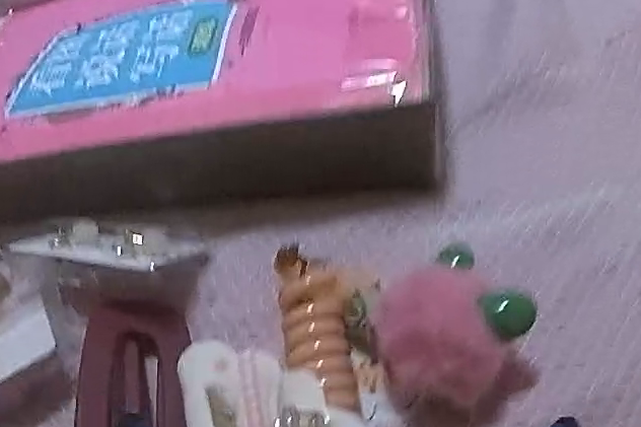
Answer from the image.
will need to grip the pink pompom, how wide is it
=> 29 mm
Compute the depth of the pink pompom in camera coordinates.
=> 151 mm
